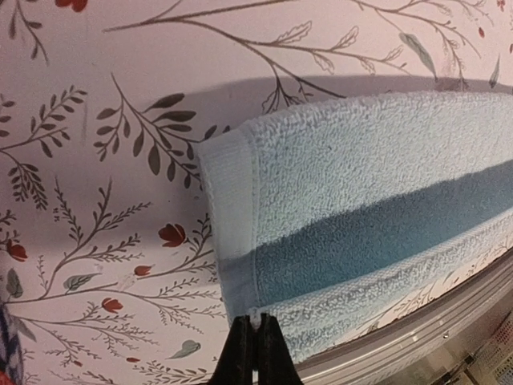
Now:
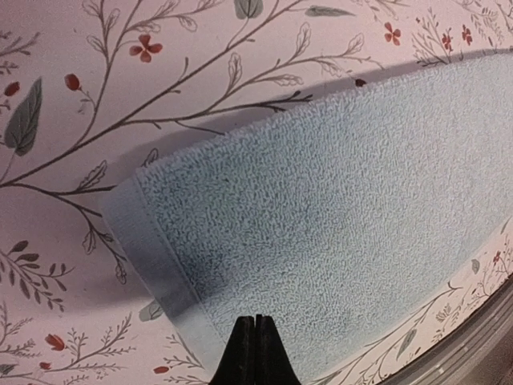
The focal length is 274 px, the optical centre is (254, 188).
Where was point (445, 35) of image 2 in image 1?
out of view
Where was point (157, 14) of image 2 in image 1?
out of view
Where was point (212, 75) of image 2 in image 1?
out of view
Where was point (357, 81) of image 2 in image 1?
[479, 30]
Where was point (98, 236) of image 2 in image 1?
[284, 98]
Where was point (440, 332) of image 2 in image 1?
[473, 268]
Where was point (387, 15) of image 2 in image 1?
out of view
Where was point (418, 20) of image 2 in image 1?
out of view
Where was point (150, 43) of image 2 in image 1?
out of view
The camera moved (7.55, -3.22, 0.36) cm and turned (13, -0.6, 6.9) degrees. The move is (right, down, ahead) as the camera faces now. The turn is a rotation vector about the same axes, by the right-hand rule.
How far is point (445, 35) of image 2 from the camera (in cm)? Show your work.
Match in image 1: out of view, so can't triangulate
Depth: about 13.5 cm
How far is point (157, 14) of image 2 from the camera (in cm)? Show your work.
Match in image 1: out of view, so can't triangulate
Depth: about 9.2 cm
